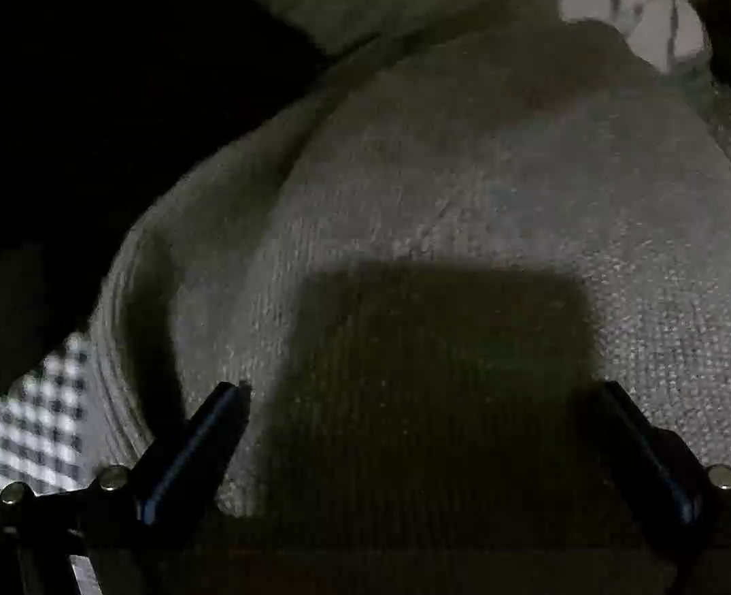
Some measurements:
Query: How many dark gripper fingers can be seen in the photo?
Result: Two gripper fingers can be seen.
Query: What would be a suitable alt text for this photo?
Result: A dimly lit view of grey knitted fabric beneath a robot gripper, with a patch of checked cloth at the left.
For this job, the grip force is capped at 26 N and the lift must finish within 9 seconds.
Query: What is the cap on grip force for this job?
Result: The grip force is capped at 26 N.
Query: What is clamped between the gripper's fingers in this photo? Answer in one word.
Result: Nothing
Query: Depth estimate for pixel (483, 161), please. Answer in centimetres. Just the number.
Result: 13.9
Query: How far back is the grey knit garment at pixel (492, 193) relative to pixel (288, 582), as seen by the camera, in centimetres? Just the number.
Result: 5.3
